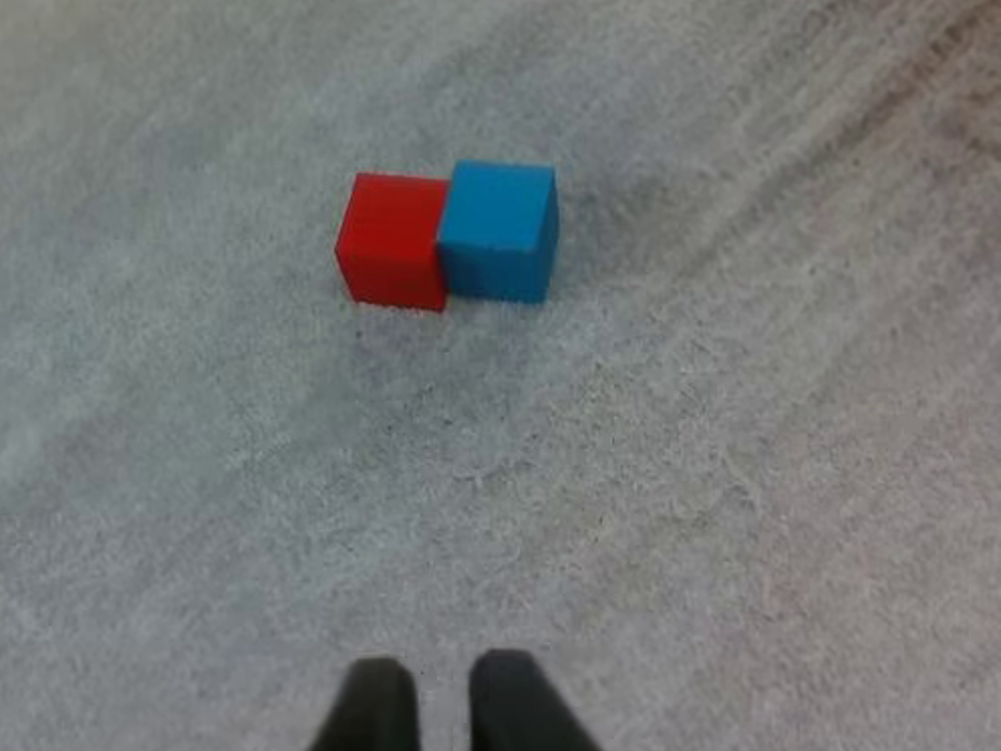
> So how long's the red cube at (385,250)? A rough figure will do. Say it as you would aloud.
five centimetres
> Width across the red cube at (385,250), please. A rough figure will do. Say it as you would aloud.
four centimetres
